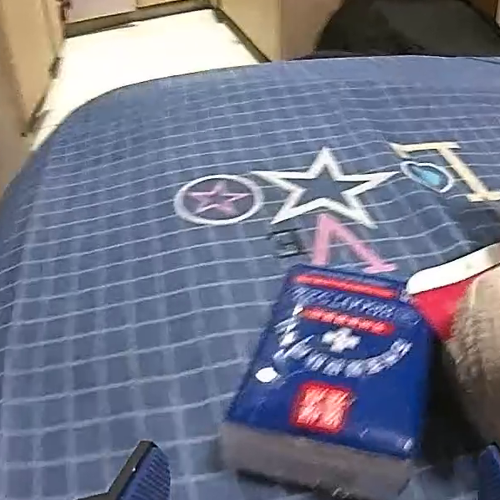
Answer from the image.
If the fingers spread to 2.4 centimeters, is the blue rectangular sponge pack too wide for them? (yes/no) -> yes
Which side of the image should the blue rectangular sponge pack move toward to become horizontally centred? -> left
